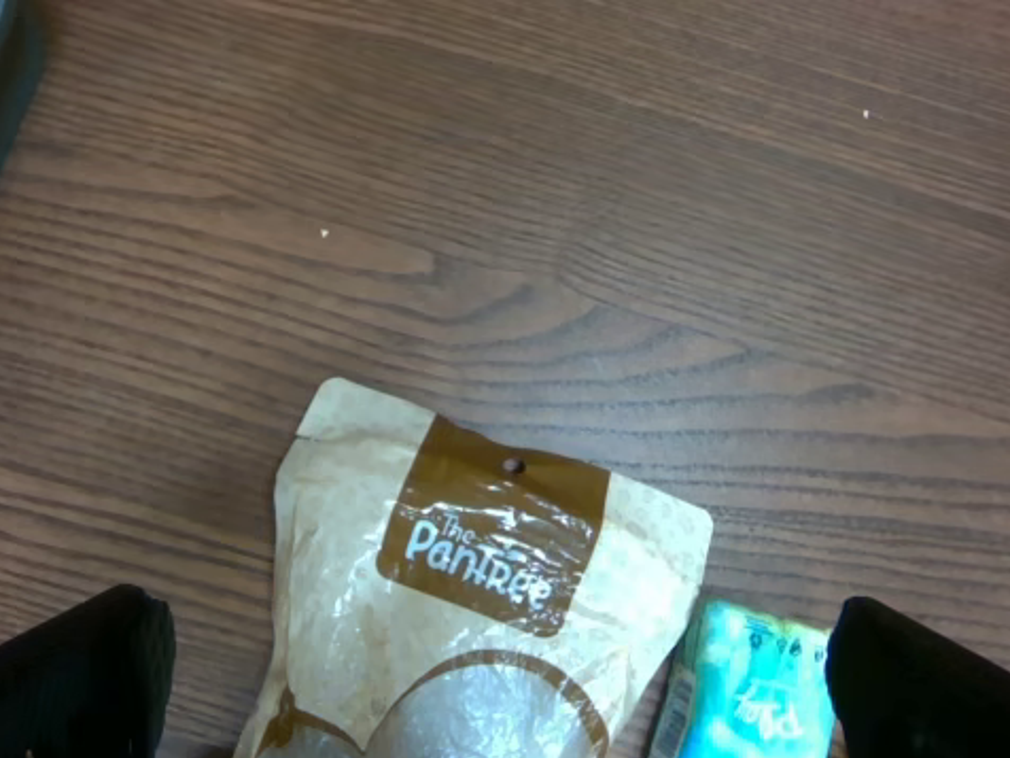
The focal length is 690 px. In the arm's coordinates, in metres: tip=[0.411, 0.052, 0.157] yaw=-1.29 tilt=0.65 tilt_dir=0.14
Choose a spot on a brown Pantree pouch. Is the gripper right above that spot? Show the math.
Brown Pantree pouch: pixel (489, 570)
Spot straight below the gripper: (448, 560)
Gap right in the picture ≈ 0.014 m
Gap up in the picture ≈ -0.003 m
Picture right, in the arm's axes = (cos(yaw), sin(yaw)) = (cos(-1.29), sin(-1.29)) = (0.277, -0.961)
Picture up, in the arm's axes = (-sin(yaw), cos(yaw)) = (0.961, 0.277)
Move = gap right × picture right + gap up × picture up = 0.014 × (0.277, -0.961) + (-0.003) × (0.961, 0.277) = (0.001, -0.014) m
Goal = tip + move = (0.411, 0.052) + (0.001, -0.014) = (0.412, 0.038) m
Distance to move = √(0.001² + (-0.014)²) = 0.014 m
Lined up (within 0.02 m)? 0.014 < 0.02, so yes
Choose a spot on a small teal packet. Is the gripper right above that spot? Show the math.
Small teal packet: pixel (750, 714)
Spot straight below the gripper: (448, 560)
Gap right in the picture ≈ 0.102 m
Gap up in the picture ≈ -0.051 m
Picture right, in the arm's axes = (cos(yaw), sin(yaw)) = (cos(-1.29), sin(-1.29)) = (0.277, -0.961)
Picture up, in the arm's axes = (-sin(yaw), cos(yaw)) = (0.961, 0.277)
Move = gap right × picture right + gap up × picture up = 0.102 × (0.277, -0.961) + (-0.051) × (0.961, 0.277) = (-0.021, -0.112) m
Goal = tip + move = (0.411, 0.052) + (-0.021, -0.112) = (0.390, -0.060) m
Distance to move = √((-0.021)² + (-0.112)²) = 0.114 m
Lined up (within 0.02 m)? 0.114 ≥ 0.02, so no
